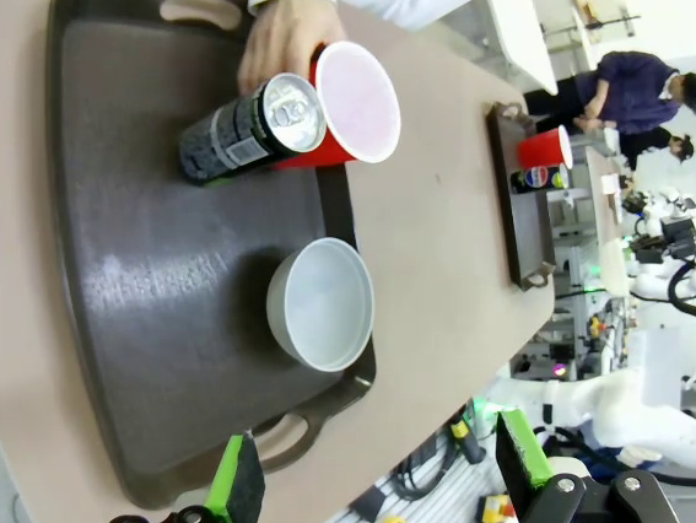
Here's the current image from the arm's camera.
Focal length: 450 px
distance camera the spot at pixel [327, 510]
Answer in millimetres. Around 429 mm.
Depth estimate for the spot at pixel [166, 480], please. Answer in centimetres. Around 30.3 cm.
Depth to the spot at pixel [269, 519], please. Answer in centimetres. Around 37.7 cm.
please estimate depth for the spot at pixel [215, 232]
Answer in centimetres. Around 36.6 cm.
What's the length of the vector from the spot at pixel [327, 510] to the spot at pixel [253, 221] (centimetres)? Around 31.3 cm.
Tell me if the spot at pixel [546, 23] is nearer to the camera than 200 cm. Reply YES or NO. NO.
